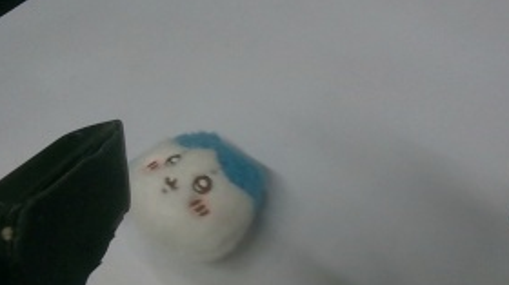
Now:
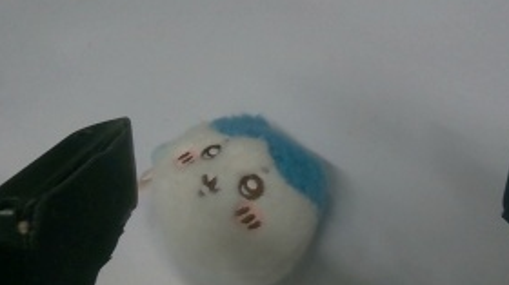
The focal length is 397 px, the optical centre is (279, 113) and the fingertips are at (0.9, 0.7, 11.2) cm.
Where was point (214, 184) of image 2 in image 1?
[174, 184]
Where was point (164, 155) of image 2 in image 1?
[136, 164]
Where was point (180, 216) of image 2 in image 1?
[148, 208]
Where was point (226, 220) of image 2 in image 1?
[183, 209]
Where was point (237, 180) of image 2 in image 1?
[191, 180]
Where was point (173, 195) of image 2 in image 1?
[143, 192]
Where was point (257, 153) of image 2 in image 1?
[208, 160]
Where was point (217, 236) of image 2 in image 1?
[175, 222]
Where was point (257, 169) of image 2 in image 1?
[207, 172]
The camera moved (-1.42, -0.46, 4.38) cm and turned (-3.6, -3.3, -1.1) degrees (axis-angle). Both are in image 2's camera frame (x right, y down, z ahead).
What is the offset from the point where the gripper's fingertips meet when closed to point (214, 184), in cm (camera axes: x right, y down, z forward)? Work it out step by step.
In image 1: (174, 184)
Lens distortion: small
Without the rotation = (174, 184) rotated by (3.6, 3.3, 1.1) degrees = (198, 156)
Disparity in y = 156 - 184 = -28 px
Pixels from centre = 156 - 113 = 43 px
Depth = (focal length × move down - pixels from centre × move ahead) / disparity = (397 × (-0.46) - 43 × 4.38) / (-28) = (-182.62 - 188.34) / (-28) = -370.96 / (-28) = 13.2 cm
Right of the camera = (x - centre x) × depth / focal length = (214 - 279) × 13.2 / 397 = -2.2 cm
Down from the camera = (y - centre y) × depth / focal length = (184 - 113) × 13.2 / 397 = 2.4 cm
Offset = (right, down, depth) - fingertips = (-2.2, 2.4, 13.2) - (0.9, 0.7, 11.2) = (-3.1, 1.7, 2.0) cm
Would closing now pinch that exact spot? no
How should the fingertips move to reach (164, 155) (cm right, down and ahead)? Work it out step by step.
In image 1: (136, 164)
Lens distortion: small
Without the rotation = (136, 164) rotated by (3.6, 3.3, 1.1) degrees = (161, 136)
Disparity in y = 136 - 155 = -19 px
Pixels from centre = 136 - 113 = 23 px
Depth = (focal length × move down - pixels from centre × move ahead) / disparity = (397 × (-0.46) - 23 × 4.38) / (-19) = (-182.62 - 100.74) / (-19) = -283.36 / (-19) = 14.9 cm
Right of the camera = (x - centre x) × depth / focal length = (164 - 279) × 14.9 / 397 = -4.3 cm
Down from the camera = (y - centre y) × depth / focal length = (155 - 113) × 14.9 / 397 = 1.6 cm
Offset = (right, down, depth) - fingertips = (-4.3, 1.6, 14.9) - (0.9, 0.7, 11.2) = (-5.2, 0.9, 3.7) cm
Would closing now pinch that exact spot? no
